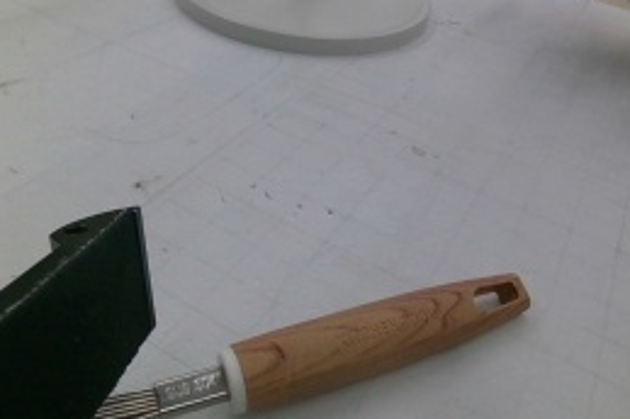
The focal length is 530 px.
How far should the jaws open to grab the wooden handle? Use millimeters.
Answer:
The wooden handle has a width of 22 mm.
